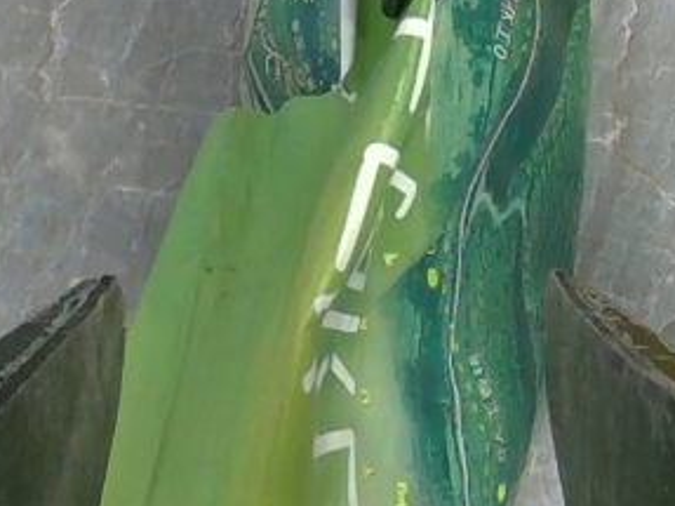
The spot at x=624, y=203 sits 356 mm from the camera.
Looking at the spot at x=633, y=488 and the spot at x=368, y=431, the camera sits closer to the spot at x=633, y=488.
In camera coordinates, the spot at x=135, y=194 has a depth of 383 mm.
